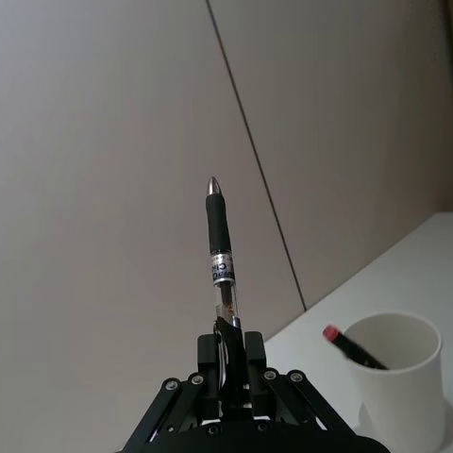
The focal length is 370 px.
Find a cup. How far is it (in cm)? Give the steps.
Pixel: (403, 398)
Opposite edges: (357, 385), (441, 381)
Apparent size = sqrt((441 - 357)^2 + (385 - 381)^2) = 84 px
Physical size: about 7.0 cm
Depth = focal length * physical size / apparent size = 370 * 7.0 / 84 = 30.8 cm
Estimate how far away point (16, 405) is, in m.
0.419
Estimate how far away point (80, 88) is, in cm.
43.7
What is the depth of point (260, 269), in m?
0.584
